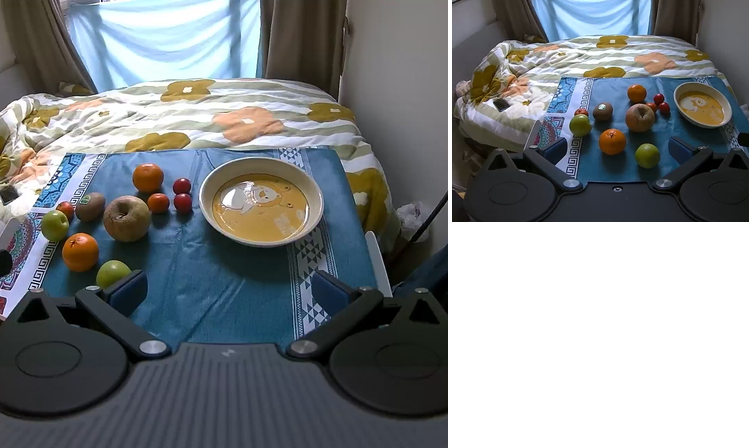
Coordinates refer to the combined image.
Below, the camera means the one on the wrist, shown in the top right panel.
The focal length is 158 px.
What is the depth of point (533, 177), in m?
0.059
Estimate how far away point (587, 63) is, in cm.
105.6
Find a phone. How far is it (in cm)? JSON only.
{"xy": [501, 104], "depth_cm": 74.9}
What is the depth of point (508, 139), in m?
0.640
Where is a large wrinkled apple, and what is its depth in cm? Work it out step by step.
Pixel: (640, 118)
Opposite edges: (625, 118), (655, 118)
Span in pixels = 655 − 625 = 30 px
True span ≈ 7.2 cm
Distance from the camera = focal length × true span / span in pixels = 158 × 7.2 / 30 = 37.9 cm
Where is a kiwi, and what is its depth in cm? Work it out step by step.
Pixel: (602, 111)
Opposite edges: (593, 116), (612, 108)
Span in pixels = √((612 − 593)² + (116 − 108)²) = 21 px
True span ≈ 5.6 cm
Distance from the camera = focal length × true span / span in pixels = 158 × 5.6 / 21 = 42.1 cm
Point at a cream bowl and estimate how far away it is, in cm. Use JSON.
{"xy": [683, 88], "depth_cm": 49.2}
